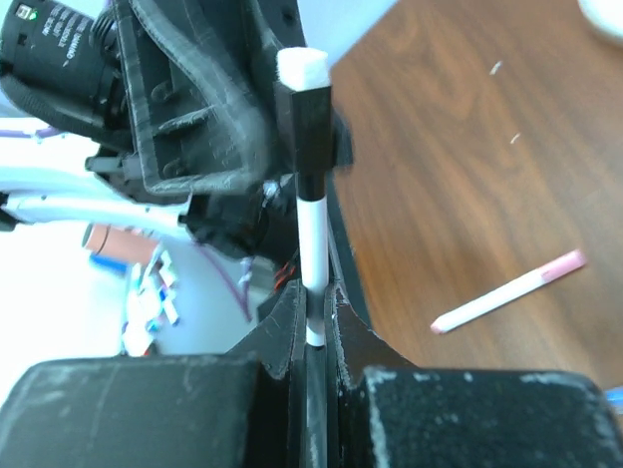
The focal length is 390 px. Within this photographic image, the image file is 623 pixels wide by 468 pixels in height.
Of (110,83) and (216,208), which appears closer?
(110,83)

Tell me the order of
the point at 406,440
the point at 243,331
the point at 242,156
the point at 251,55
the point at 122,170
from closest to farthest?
the point at 406,440, the point at 242,156, the point at 251,55, the point at 122,170, the point at 243,331

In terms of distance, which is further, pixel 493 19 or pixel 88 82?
pixel 493 19

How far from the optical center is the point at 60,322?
2.197 metres

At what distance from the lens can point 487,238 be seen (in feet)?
1.080

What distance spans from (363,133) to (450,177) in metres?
0.153

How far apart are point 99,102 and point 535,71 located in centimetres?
35.2

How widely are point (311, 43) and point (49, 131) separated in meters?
0.407

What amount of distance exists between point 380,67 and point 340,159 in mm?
453

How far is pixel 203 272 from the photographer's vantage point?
0.664 m

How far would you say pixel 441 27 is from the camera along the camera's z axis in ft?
1.493

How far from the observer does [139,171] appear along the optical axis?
0.899ft

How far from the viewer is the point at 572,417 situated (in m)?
0.031

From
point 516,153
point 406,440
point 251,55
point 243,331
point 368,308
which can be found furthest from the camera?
point 243,331

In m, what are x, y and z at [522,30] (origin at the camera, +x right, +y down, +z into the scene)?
(0.203, -0.195, 0.371)

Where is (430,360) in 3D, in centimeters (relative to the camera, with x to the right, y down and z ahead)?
(10.2, 10.8, 33.0)

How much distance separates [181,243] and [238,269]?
0.232 metres

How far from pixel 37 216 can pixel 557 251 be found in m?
0.489

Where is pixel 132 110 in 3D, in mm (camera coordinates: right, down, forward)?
(-72, -50, 159)

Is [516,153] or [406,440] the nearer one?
[406,440]

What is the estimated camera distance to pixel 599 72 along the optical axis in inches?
12.10

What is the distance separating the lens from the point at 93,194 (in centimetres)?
38.0

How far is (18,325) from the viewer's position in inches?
81.71
